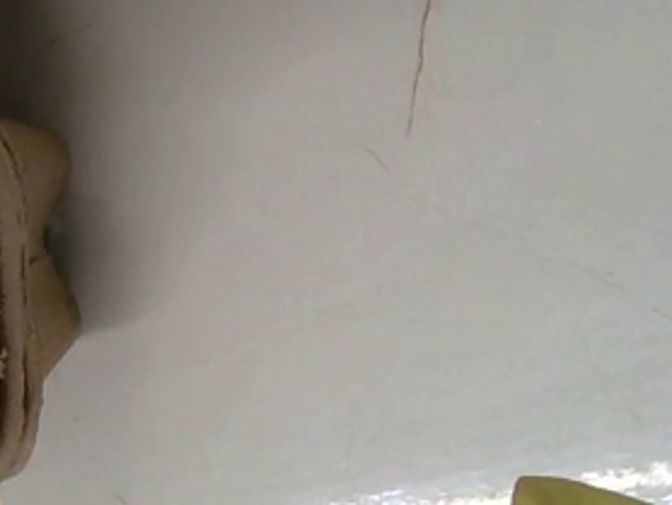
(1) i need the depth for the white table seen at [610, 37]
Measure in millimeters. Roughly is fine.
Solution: 183
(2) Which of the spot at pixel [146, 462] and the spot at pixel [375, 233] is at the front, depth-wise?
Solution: spot at pixel [375, 233]
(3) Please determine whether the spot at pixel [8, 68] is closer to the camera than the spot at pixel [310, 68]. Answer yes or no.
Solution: no
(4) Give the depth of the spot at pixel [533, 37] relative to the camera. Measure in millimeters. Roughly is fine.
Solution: 188
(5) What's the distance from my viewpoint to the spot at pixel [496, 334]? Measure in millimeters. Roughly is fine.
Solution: 207
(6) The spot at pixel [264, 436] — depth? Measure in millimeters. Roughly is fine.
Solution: 237
